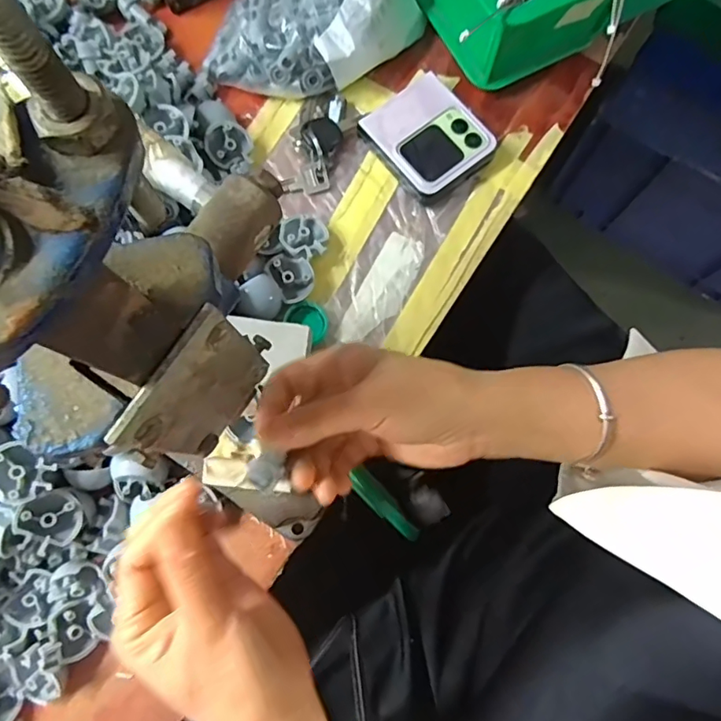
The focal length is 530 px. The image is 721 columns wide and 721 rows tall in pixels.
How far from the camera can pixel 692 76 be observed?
2.982 feet

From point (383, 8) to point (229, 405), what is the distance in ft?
1.20

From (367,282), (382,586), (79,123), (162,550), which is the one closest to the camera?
(79,123)

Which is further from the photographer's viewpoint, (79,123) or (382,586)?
(382,586)

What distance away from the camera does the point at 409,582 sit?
1.512ft

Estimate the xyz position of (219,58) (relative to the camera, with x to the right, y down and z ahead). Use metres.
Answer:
(-0.120, -0.255, 0.450)

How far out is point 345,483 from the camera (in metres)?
0.29

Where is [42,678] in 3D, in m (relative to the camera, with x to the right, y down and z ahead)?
(-0.204, 0.204, 0.340)

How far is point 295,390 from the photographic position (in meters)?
0.30

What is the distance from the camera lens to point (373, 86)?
45.7 centimetres

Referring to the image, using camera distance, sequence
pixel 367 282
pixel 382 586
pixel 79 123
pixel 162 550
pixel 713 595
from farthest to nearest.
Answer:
pixel 382 586, pixel 367 282, pixel 162 550, pixel 713 595, pixel 79 123

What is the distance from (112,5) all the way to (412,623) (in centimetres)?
59.6

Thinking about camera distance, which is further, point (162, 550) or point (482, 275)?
point (482, 275)

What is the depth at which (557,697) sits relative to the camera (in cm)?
24.9

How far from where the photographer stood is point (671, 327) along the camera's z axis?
1.25 metres

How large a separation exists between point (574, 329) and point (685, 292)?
35.53 inches

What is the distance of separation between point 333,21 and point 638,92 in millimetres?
792

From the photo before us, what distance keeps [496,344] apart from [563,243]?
0.89 metres

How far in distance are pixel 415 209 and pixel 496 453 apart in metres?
0.22

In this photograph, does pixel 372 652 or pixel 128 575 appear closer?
pixel 128 575

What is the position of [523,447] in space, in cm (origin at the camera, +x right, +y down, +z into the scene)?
(9.0, 4.8, 29.2)

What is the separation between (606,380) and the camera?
31.1 centimetres

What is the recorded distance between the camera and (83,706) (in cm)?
35.8
